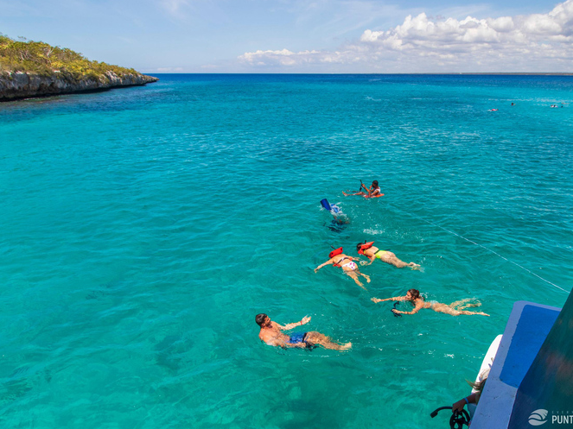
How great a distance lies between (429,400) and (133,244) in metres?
11.9

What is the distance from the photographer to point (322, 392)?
777 centimetres

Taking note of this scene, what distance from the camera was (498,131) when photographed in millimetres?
37033

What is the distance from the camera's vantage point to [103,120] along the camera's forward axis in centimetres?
4278

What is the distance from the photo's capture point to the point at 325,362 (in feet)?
28.0

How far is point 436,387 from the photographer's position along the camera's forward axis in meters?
7.76

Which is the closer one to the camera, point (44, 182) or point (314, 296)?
point (314, 296)

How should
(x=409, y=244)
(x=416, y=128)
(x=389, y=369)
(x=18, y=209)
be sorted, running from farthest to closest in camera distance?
1. (x=416, y=128)
2. (x=18, y=209)
3. (x=409, y=244)
4. (x=389, y=369)

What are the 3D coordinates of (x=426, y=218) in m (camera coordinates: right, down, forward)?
(6.68, 0.21, 15.98)

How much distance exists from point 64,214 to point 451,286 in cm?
1771

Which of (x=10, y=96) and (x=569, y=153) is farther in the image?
(x=10, y=96)

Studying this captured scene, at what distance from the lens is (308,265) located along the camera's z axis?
41.2 ft

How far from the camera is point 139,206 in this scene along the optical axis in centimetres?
1741

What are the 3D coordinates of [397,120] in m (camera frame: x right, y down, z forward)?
(15.25, -12.93, 45.74)

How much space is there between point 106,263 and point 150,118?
3845cm

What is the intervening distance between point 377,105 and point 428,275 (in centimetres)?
5840

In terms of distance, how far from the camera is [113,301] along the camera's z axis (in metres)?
10.7

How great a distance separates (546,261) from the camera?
12.4 m

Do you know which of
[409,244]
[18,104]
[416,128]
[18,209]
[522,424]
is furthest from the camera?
[18,104]

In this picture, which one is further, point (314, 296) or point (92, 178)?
point (92, 178)

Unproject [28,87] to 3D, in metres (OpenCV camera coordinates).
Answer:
(-49.45, -24.29, 61.90)

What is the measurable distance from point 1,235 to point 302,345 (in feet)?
47.4

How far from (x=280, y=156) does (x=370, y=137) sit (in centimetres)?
1189
